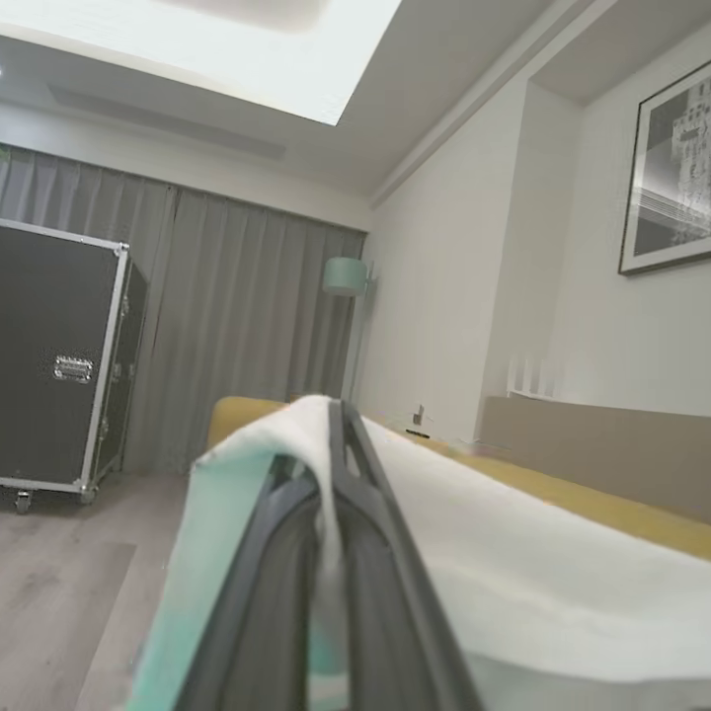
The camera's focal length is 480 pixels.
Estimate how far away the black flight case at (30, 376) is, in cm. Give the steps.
True size: about 118.2 cm
Endpoints: (9, 488), (58, 231)
Apparent size = sqrt((58 - 9)^2 + (488 - 231)^2) = 262 px
Distance = focal length * true size / apparent size = 480 * 118.2 / 262 = 216.5 cm
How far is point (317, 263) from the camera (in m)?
3.665
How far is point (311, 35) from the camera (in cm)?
211.9
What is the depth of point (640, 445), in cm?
116.6
